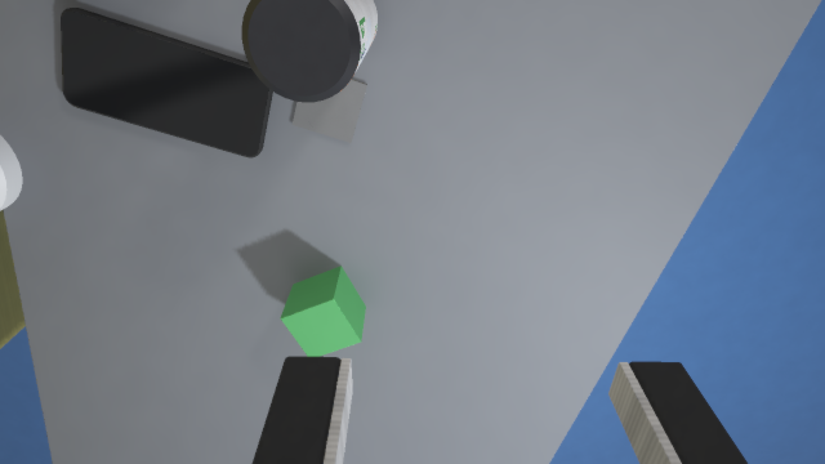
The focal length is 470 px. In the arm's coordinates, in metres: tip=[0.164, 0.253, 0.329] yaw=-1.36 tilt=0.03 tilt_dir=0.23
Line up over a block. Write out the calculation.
Block: pixel (325, 313)
Going straight down, the gripper lands at: (434, 107)
Offset right in the picture ≈ -0.084 m
Offset up in the picture ≈ -0.158 m
Picture right, in the arm's axes = (cos(yaw), sin(yaw)) = (cos(-1.36), sin(-1.36)) = (0.209, -0.978)
Picture up, in the arm's axes = (-sin(yaw), cos(yaw)) = (0.978, 0.209)
Move = offset right · picture right + offset up · picture up = -0.084 · (0.209, -0.978) + (-0.158) · (0.978, 0.209) = (-0.172, 0.049) m
Goal = tip + move = (0.164, 0.253) + (-0.172, 0.049) = (-0.008, 0.302) m
Distance to move = √((-0.172)² + 0.049²) = 0.179 m
Lined up already (within 0.02 m)? 0.179 ≥ 0.02, so no
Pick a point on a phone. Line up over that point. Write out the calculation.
Phone: pixel (163, 83)
Going straight down, the gripper lands at: (434, 107)
Offset right in the picture ≈ -0.195 m
Offset up in the picture ≈ 0.014 m
Picture right, in the arm's axes = (cos(yaw), sin(yaw)) = (cos(-1.36), sin(-1.36)) = (0.209, -0.978)
Picture up, in the arm's axes = (-sin(yaw), cos(yaw)) = (0.978, 0.209)
Move = offset right · picture right + offset up · picture up = -0.195 · (0.209, -0.978) + 0.014 · (0.978, 0.209) = (-0.027, 0.194) m
Goal = tip + move = (0.164, 0.253) + (-0.027, 0.194) = (0.137, 0.447) m
Distance to move = √((-0.027)² + 0.194²) = 0.196 m
Lined up already (within 0.02 m)? 0.196 ≥ 0.02, so no
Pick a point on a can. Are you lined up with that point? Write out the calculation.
Can: pixel (307, 44)
Going straight down, the gripper lands at: (434, 107)
Offset right in the picture ≈ -0.065 m
Offset up in the picture ≈ 0.060 m
Picture right, in the arm's axes = (cos(yaw), sin(yaw)) = (cos(-1.36), sin(-1.36)) = (0.209, -0.978)
Picture up, in the arm's axes = (-sin(yaw), cos(yaw)) = (0.978, 0.209)
Move = offset right · picture right + offset up · picture up = -0.065 · (0.209, -0.978) + 0.060 · (0.978, 0.209) = (0.045, 0.076) m
Goal = tip + move = (0.164, 0.253) + (0.045, 0.076) = (0.209, 0.329) m
Distance to move = √(0.045² + 0.076²) = 0.088 m
Lined up (within 0.02 m)? 0.088 ≥ 0.02, so no
